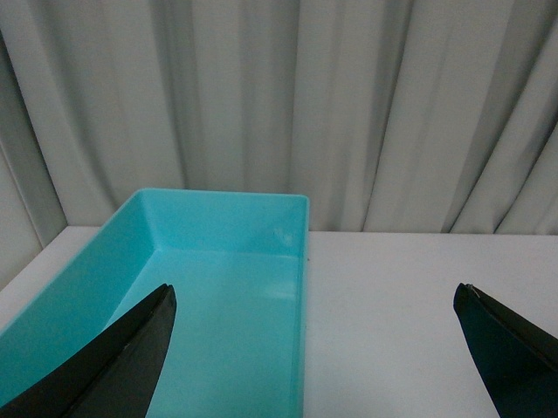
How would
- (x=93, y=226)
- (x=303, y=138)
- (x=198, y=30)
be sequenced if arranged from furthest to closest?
1. (x=93, y=226)
2. (x=303, y=138)
3. (x=198, y=30)

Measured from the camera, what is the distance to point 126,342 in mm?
73

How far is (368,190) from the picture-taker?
1.773 feet

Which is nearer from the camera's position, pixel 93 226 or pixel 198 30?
pixel 198 30

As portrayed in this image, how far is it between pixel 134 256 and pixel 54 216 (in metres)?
0.194

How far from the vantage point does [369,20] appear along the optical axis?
1.311ft

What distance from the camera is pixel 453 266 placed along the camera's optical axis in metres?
0.517

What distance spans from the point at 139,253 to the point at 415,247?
0.418 metres

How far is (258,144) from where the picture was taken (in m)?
0.499

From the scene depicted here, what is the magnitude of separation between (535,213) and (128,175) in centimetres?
64.8

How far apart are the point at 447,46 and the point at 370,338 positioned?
349 mm

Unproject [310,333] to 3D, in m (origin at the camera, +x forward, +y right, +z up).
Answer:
(0.404, 0.037, -0.146)

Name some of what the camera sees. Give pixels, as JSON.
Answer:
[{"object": "turquoise bin", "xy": [301, 260]}]

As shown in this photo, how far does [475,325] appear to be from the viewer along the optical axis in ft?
0.298

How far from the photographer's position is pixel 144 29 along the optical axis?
0.409 metres

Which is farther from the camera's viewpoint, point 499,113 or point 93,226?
point 93,226

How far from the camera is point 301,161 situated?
504 millimetres

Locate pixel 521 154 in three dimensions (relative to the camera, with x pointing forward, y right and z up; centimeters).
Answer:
(49.1, 34.4, 7.7)
